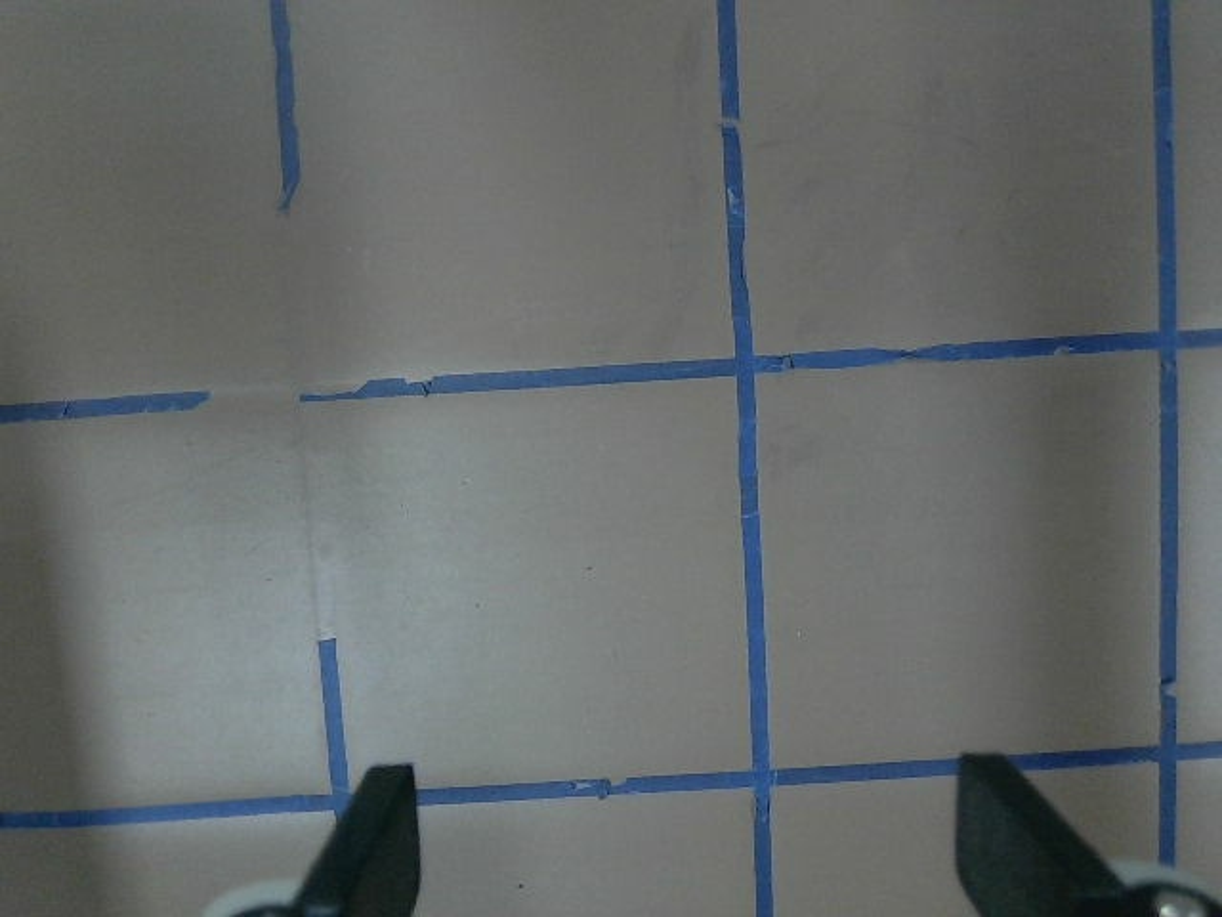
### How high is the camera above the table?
Roughly 19.7 in

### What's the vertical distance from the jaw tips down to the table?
Roughly 13.7 in

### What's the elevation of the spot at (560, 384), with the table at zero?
Roughly 0.0 in

